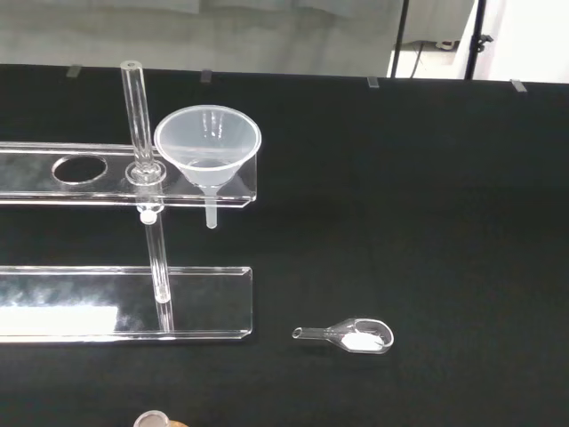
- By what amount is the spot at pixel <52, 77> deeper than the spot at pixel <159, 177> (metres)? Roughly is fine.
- 0.5 m
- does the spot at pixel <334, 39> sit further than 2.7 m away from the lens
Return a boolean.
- False
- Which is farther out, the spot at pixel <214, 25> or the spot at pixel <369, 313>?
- The spot at pixel <214, 25>
